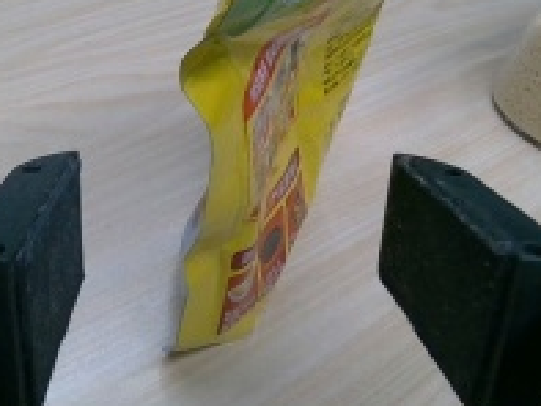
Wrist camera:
(1) How much farther off is the spot at (59, 130) than the pouch at (278, 105)?
[A] 4.5 centimetres [B] 6.4 centimetres [C] 9.1 centimetres
Solution: C
(2) I want to know how far the spot at (215, 352) is from the camera.
[A] 8.5 centimetres [B] 1.9 centimetres [C] 18.3 centimetres [D] 4.0 centimetres
Solution: C
(3) Need to know how much deeper the spot at (61, 26) is than the spot at (23, 319).
[A] 21.3 centimetres [B] 40.7 centimetres [C] 11.1 centimetres
Solution: A
(4) How much larger is the depth of the spot at (157, 64) than that of the spot at (100, 133)?
[A] 7.5 centimetres [B] 2.4 centimetres [C] 4.3 centimetres [D] 13.3 centimetres
Solution: C
(5) Please determine how far apart the spot at (443, 209) and the spot at (23, 319) are.
[A] 6.3 centimetres [B] 2.9 centimetres
Solution: A
(6) Compute the depth of the spot at (443, 209) in camera coordinates.
[A] 2.7 centimetres [B] 9.5 centimetres [C] 5.0 centimetres [D] 1.4 centimetres
Solution: B
(7) Not the pixel distance, the real one: how far is the pouch at (278, 105) from the spot at (61, 26)?
[A] 3.9 centimetres [B] 8.6 centimetres [C] 18.9 centimetres [D] 41.4 centimetres
Solution: C
